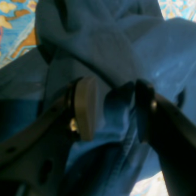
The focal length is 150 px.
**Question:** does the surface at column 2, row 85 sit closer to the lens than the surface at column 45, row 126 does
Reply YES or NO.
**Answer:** NO

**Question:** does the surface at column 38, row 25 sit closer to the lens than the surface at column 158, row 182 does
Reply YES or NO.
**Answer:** YES

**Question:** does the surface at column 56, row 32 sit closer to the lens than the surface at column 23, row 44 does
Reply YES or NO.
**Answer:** YES

